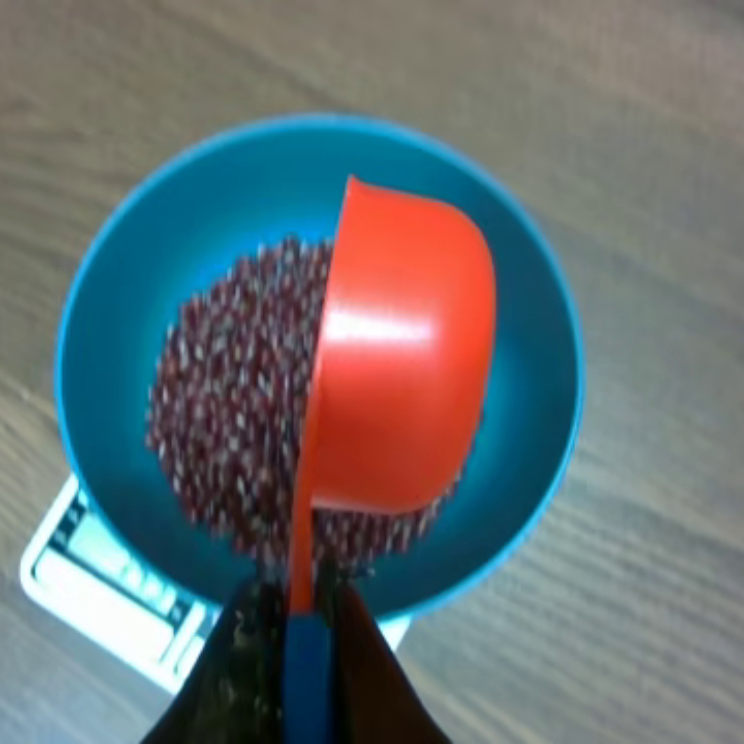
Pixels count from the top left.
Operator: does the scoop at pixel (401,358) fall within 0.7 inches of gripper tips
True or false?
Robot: False
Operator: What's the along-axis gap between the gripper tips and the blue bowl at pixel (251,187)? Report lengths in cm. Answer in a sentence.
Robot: Projected onto the approach axis, the distance from the fingertips to the blue bowl at pixel (251,187) comes to 18.4 centimeters.
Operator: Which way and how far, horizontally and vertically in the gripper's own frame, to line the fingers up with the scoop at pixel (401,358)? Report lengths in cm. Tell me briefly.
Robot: Shift 1.3 centimeters to the right and 2.9 centimeters up.
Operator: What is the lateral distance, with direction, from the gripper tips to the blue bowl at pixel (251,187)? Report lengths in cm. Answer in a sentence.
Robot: The lateral shift required before the jaws line up with the blue bowl at pixel (251,187) is 2.6 centimeters to the left.
